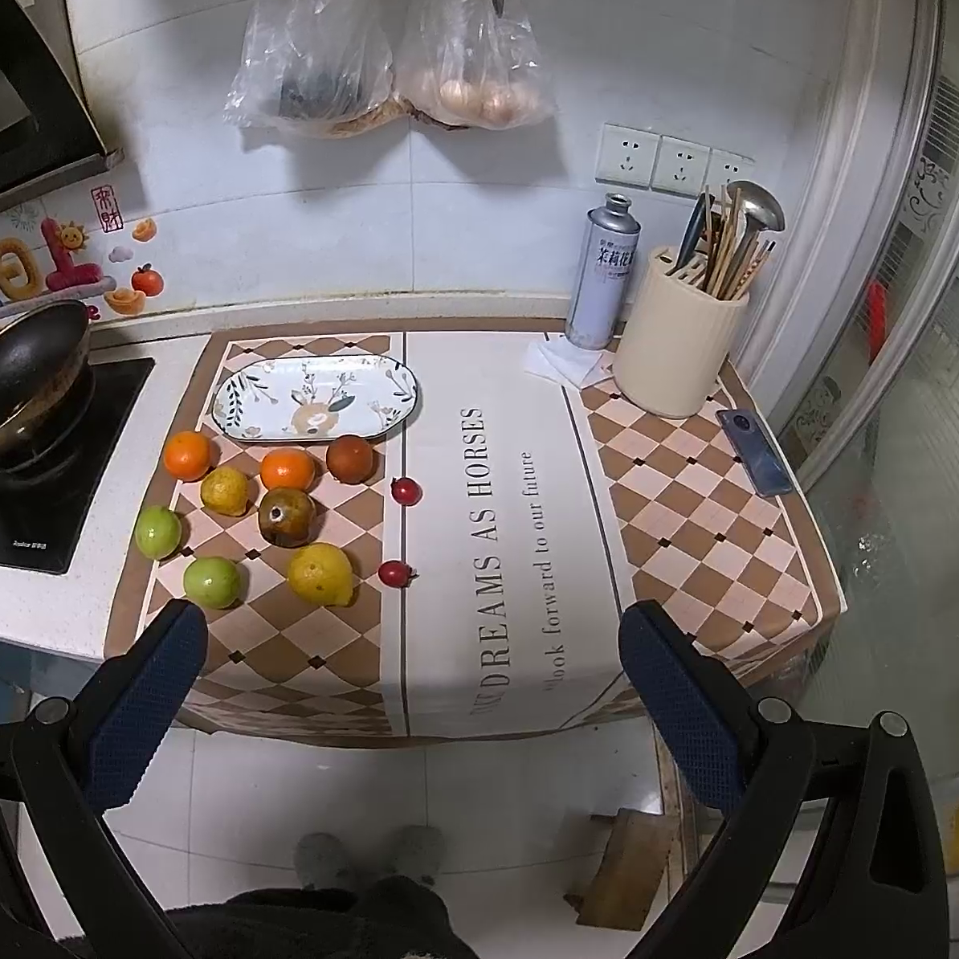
(1) If the image is rotated 180 degrees, which side of the spray can near 606,265 does the yellow lemon near 320,573 end up on: left or right?
Solution: right
(2) If your gaze crosses the photo side to side and lands on the spray can near 606,265 earlier than the yellow lemon near 320,573, which edge is it heading toward, left or right?
Solution: left
(3) Which one is the better candidate to be covered up by placing the other over it, the flower-patterned plate near 284,399 or the yellow lemon near 320,573?
Solution: the yellow lemon
(4) If someone wrote a plus sign in front of their answer for the length of the flower-patterned plate near 284,399 minus the length of the yellow lemon near 320,573, did they err?
Solution: no
(5) Which way, right or left, should you tell someone standing in front of the camera and facing it to turn so the flower-patterned plate near 284,399 is straight ahead?
Solution: right
(6) If the image is covered over from the top downward, is the spray can near 606,265 hidden before the yellow lemon near 320,573?
Solution: yes
